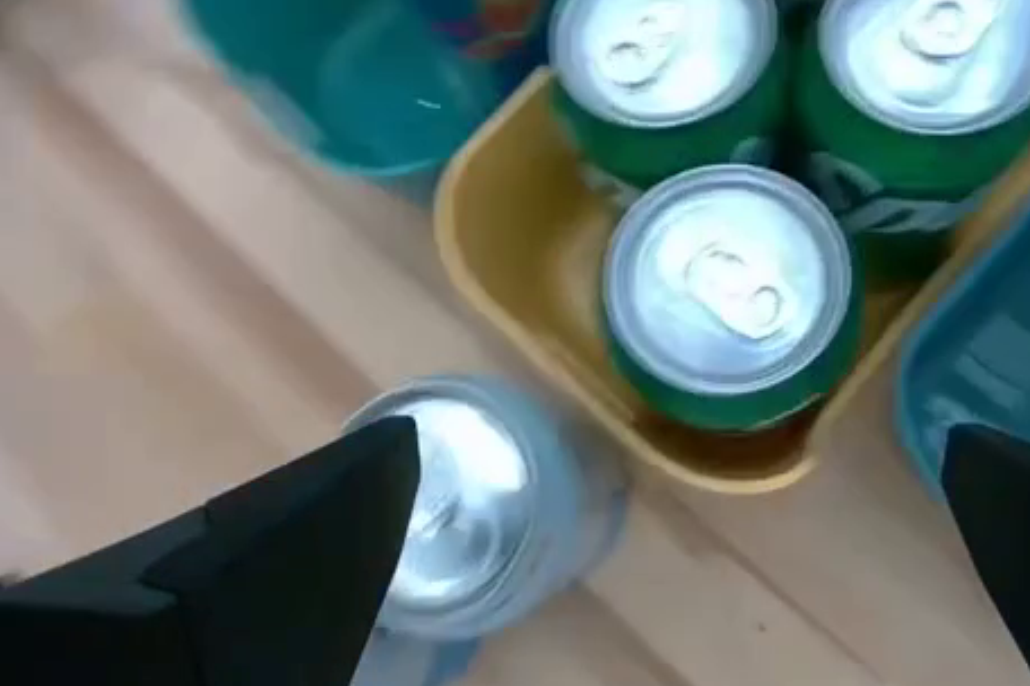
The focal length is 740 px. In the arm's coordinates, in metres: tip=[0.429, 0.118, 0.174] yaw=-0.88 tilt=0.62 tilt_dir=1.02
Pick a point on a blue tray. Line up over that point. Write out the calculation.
Blue tray: at (1022, 353)
Going straight down, the gripper lands at: (731, 461)
Offset right in the image: about 0.101 m
Offset up in the image: about 0.040 m
Image right, in the arm's axes = (cos(yaw), sin(yaw)) = (cos(-0.88), sin(-0.88)) = (0.637, -0.771)
Image up, in the arm's axes = (-sin(yaw), cos(yaw)) = (0.771, 0.637)
Move = offset right * image right + offset up * image up = 0.101 * (0.637, -0.771) + 0.040 * (0.771, 0.637) = (0.095, -0.052) m
Goal = tip + move = (0.429, 0.118) + (0.095, -0.052) = (0.524, 0.066) m
Distance to move = sqrt(0.095^2 + (-0.052)^2) = 0.108 m
Lined up already (within 0.02 m)? 0.108 >= 0.02, so no
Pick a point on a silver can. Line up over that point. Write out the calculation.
Silver can: at (518, 511)
Going straight down, the gripper lands at: (731, 461)
Offset right in the image: about -0.042 m
Offset up in the image: about -0.012 m
Image right, in the arm's axes = (cos(yaw), sin(yaw)) = (cos(-0.88), sin(-0.88)) = (0.637, -0.771)
Image up, in the arm's axes = (-sin(yaw), cos(yaw)) = (0.771, 0.637)
Move = offset right * image right + offset up * image up = -0.042 * (0.637, -0.771) + (-0.012) * (0.771, 0.637) = (-0.036, 0.025) m
Goal = tip + move = (0.429, 0.118) + (-0.036, 0.025) = (0.393, 0.143) m
Distance to move = sqrt((-0.036)^2 + 0.025^2) = 0.044 m
Lined up already (within 0.02 m)? 0.044 >= 0.02, so no
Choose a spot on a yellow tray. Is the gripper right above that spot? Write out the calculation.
Yellow tray: at (525, 224)
Going straight down, the gripper lands at: (731, 461)
Offset right in the image: about -0.072 m
Offset up in the image: about 0.084 m
Image right, in the arm's axes = (cos(yaw), sin(yaw)) = (cos(-0.88), sin(-0.88)) = (0.637, -0.771)
Image up, in the arm's axes = (-sin(yaw), cos(yaw)) = (0.771, 0.637)
Move = offset right * image right + offset up * image up = -0.072 * (0.637, -0.771) + 0.084 * (0.771, 0.637) = (0.019, 0.109) m
Goal = tip + move = (0.429, 0.118) + (0.019, 0.109) = (0.448, 0.227) m
Distance to move = sqrt(0.019^2 + 0.109^2) = 0.111 m
Lined up (within 0.02 m)? 0.111 >= 0.02, so no
